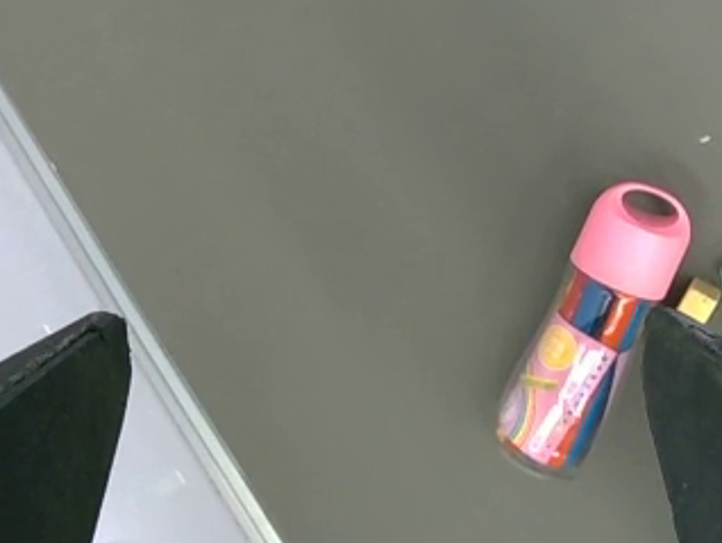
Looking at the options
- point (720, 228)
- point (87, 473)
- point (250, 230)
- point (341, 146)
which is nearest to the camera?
point (87, 473)

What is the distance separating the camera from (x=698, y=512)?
0.123m

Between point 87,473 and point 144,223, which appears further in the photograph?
point 144,223

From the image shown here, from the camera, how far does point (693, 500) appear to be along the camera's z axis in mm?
125

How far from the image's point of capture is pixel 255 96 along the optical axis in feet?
1.541

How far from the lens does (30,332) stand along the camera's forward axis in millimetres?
560

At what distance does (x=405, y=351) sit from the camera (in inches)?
18.15

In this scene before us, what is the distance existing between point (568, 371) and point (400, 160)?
0.437ft

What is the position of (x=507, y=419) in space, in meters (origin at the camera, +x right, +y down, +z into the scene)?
(0.066, 0.066, 0.402)

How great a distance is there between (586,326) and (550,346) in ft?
0.066

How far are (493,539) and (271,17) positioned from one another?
0.960ft

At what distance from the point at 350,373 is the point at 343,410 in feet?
0.072

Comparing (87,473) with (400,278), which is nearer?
(87,473)

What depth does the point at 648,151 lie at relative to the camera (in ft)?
1.265

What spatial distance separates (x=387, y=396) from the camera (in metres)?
0.472

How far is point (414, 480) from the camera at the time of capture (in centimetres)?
47.6

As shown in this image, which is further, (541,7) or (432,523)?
(432,523)

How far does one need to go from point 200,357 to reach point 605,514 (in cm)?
24.0

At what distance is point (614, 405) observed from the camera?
0.413m

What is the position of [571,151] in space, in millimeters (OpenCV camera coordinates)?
(96, -55, 401)

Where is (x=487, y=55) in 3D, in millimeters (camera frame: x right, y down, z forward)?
(59, -101, 408)

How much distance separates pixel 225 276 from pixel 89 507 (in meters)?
0.372

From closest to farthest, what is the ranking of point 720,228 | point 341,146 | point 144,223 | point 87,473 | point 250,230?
point 87,473 < point 720,228 < point 341,146 < point 250,230 < point 144,223
